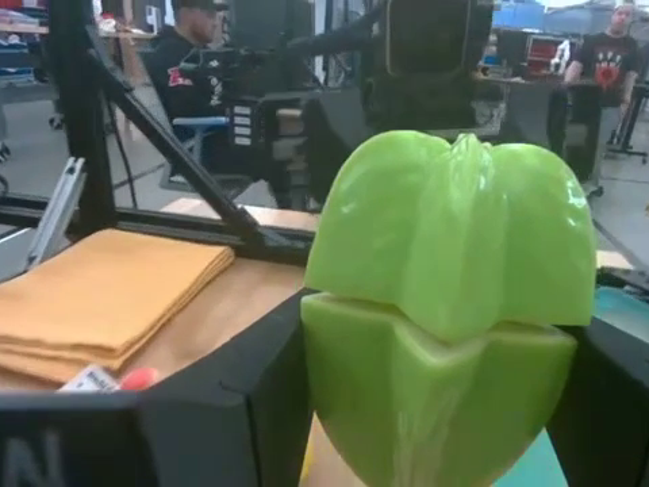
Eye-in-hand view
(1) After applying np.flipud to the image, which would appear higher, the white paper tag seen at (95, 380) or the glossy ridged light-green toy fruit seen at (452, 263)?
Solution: The white paper tag
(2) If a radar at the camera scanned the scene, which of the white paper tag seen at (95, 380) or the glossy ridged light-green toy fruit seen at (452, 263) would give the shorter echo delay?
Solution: The glossy ridged light-green toy fruit
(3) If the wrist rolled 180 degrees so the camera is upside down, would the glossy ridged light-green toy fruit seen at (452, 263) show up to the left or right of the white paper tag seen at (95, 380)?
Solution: Left
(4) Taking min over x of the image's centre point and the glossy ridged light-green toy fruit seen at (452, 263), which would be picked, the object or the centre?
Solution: The centre
